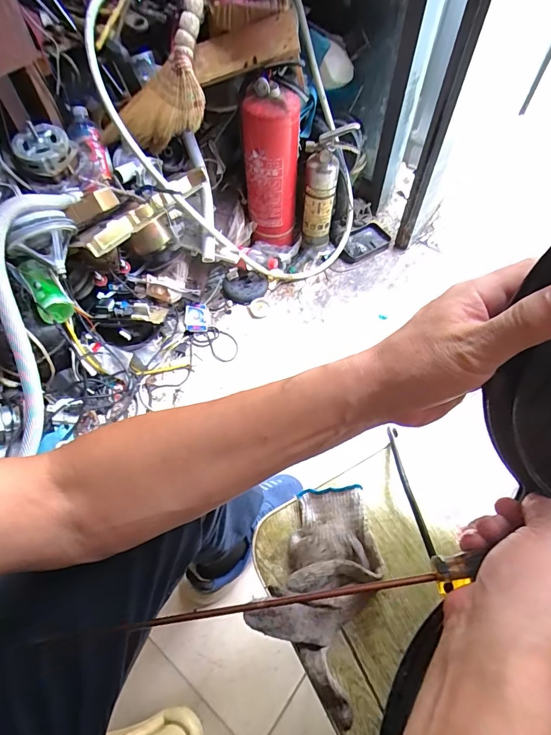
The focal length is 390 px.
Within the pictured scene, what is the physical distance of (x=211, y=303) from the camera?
114.4 cm

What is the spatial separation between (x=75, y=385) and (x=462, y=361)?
3.045 ft

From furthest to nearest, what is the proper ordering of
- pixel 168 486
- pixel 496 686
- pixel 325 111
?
pixel 325 111 > pixel 168 486 > pixel 496 686

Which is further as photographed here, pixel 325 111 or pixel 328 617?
pixel 325 111

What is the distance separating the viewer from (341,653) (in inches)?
12.98

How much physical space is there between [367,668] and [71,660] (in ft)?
0.805

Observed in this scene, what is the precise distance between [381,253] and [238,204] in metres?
0.481

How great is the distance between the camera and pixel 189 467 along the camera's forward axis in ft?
0.880

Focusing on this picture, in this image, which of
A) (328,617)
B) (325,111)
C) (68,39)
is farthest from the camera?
(325,111)

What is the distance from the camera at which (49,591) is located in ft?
1.047

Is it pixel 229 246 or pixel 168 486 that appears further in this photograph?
pixel 229 246

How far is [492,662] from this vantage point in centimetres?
18.6

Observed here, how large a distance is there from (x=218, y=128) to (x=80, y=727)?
1232 mm

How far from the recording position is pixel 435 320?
0.782 ft

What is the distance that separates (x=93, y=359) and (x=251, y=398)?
814 mm

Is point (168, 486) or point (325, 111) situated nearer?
point (168, 486)

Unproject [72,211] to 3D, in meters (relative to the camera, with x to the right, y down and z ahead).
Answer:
(-0.454, -0.349, 0.876)

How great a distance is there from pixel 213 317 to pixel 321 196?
1.522ft

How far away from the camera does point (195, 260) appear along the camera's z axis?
1.082m

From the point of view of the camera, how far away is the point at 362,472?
0.420 m

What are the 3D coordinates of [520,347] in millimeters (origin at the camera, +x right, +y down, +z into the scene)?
(129, -10, 206)

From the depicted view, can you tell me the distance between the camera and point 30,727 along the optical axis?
0.314m

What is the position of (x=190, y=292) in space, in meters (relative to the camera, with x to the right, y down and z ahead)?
(-0.234, -0.206, 1.073)
